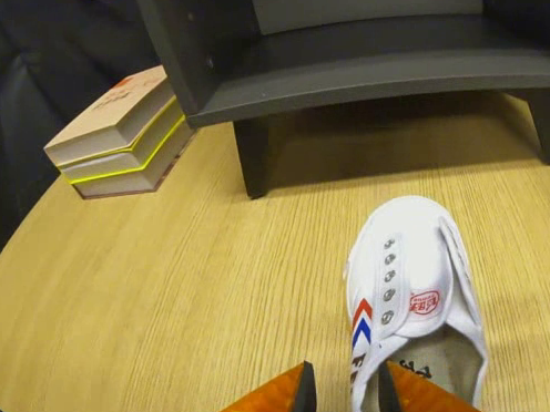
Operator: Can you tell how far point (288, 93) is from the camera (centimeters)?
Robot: Roughly 26.1 centimeters from the viewpoint.
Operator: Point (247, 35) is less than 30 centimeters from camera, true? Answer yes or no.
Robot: no
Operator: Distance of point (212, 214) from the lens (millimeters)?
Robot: Around 374 millimeters.
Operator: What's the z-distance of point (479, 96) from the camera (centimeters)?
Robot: The camera is 39.8 centimeters from point (479, 96).
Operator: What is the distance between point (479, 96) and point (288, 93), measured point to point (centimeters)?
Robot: 29.4 centimeters
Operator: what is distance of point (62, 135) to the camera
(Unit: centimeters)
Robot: Estimated at 43.5 centimeters.
